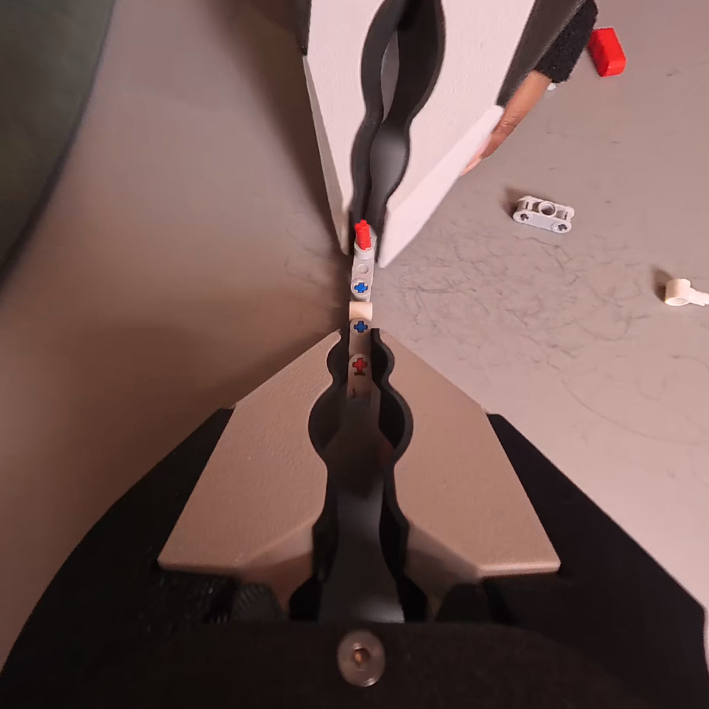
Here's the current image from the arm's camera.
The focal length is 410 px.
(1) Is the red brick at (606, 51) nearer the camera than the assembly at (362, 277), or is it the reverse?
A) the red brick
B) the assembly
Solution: B
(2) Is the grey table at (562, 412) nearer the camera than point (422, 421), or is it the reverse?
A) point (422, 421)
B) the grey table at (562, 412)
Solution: A
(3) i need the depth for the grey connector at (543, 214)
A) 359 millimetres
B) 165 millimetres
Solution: B
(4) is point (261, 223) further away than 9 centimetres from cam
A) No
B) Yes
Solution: B
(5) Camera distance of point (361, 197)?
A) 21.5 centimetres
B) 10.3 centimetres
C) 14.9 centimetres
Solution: C
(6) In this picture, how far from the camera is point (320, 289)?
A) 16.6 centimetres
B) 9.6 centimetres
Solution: A
